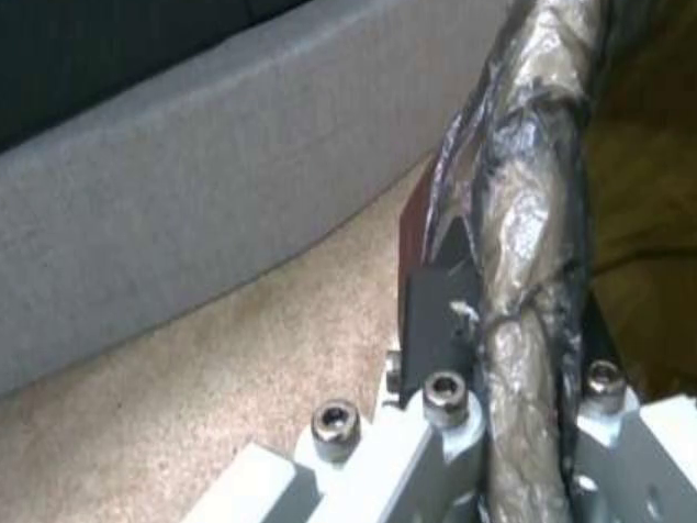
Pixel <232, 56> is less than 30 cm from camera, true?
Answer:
no
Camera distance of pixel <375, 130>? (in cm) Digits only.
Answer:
57.7
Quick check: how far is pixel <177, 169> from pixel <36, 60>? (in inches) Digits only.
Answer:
4.5
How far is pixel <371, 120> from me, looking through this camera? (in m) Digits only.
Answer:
0.565
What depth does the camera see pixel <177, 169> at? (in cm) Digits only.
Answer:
47.5
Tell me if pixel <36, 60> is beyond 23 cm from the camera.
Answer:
yes
